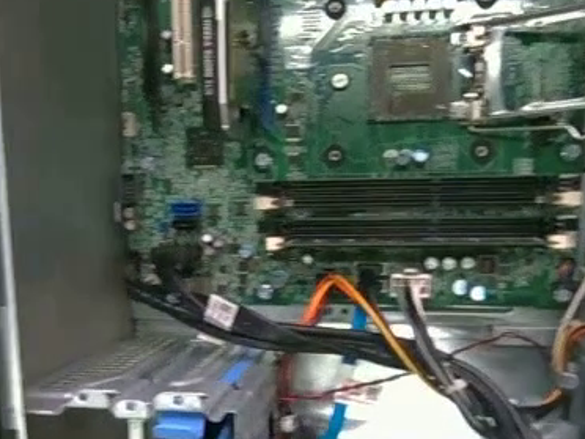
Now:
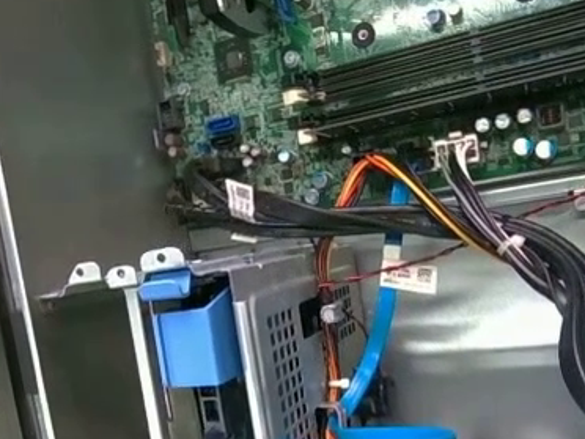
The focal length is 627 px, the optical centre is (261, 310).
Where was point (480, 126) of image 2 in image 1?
[429, 264]
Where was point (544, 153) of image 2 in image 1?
[478, 296]
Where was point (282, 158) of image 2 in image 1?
[243, 253]
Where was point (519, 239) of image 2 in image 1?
[463, 383]
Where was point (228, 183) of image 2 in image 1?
[213, 297]
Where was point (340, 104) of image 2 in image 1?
[305, 213]
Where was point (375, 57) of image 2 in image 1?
[343, 180]
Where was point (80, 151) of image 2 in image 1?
[61, 240]
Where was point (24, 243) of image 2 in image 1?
[22, 358]
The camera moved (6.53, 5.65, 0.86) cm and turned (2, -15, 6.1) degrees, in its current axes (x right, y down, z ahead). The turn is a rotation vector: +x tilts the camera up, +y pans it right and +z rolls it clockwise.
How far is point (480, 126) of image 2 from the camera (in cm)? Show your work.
In image 1: (429, 264)
Lens distortion: small
With the camera's turn undone = (429, 264) rotated by (-2, 15, -6.1) degrees = (616, 253)
Disparity in x = 616 - 480 = 136 px
Pixels from centre = 616 - 261 = 355 px
Depth = (focal length * move right - pixels from centre * move ahead) / disparity = (627 * 6.53 - 355 * 0.86) / 136 = (4094.31 - 305.3) / 136 = 3789.01 / 136 = 27.9 cm
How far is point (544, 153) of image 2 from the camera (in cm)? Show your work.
In image 1: (478, 296)
Lens distortion: small
With the camera's turn undone = (478, 296) rotated by (-2, 15, -6.1) degrees = (683, 282)
Disparity in x = 683 - 544 = 139 px
Pixels from centre = 683 - 261 = 422 px
Depth = (focal length * move right - pixels from centre * move ahead) / disparity = (627 * 6.53 - 422 * 0.86) / 139 = (4094.31 - 362.92) / 139 = 3731.39 / 139 = 26.8 cm
